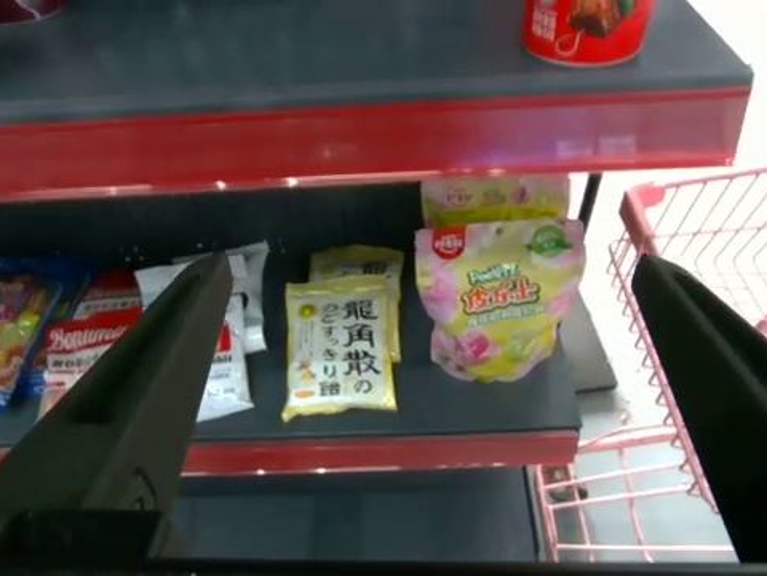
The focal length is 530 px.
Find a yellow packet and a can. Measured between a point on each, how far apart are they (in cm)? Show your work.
Yellow packet: at (336, 309), depth: about 67.3 cm
Can: at (580, 32), depth: about 26.6 cm
Gap across the image: about 22.6 cm
Depth gap = 67.3 - 26.6 = 40.7 cm
Straight-line distance = sqrt(gap across the image^2 + depth gap^2) = sqrt(22.6^2 + 40.7^2) = 46.6 cm
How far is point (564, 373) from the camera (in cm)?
63.0
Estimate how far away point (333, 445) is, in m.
0.596
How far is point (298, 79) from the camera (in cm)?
28.2
